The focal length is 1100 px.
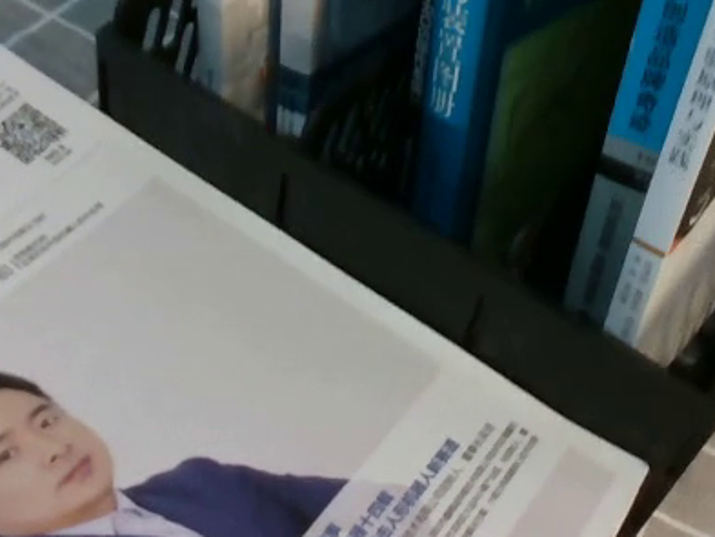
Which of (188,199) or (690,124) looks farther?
(188,199)

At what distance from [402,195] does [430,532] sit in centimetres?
15.5

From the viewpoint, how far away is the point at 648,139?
33.0 cm

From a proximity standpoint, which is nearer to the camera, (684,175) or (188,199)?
(684,175)

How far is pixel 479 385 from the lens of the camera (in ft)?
1.23

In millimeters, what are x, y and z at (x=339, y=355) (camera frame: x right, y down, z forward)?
(-6, 30, 376)

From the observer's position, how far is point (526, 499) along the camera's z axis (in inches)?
13.88

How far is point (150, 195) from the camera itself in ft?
1.34

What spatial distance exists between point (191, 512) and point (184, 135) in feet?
0.46

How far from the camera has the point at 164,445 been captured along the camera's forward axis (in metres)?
0.35

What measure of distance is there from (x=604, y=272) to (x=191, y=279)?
14.2cm

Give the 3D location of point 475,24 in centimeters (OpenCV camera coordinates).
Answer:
(3.8, -7.9, 35.8)

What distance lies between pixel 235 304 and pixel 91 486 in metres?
0.08

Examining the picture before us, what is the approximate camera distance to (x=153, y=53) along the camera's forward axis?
16.78 inches

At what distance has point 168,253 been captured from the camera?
1.291 feet

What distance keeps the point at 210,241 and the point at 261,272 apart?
0.02 metres

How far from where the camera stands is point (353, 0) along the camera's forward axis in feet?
1.42

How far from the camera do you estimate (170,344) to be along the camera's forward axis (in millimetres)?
371

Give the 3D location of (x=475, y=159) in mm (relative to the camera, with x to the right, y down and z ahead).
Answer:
(43, -40, 404)

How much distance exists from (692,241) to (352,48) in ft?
0.55
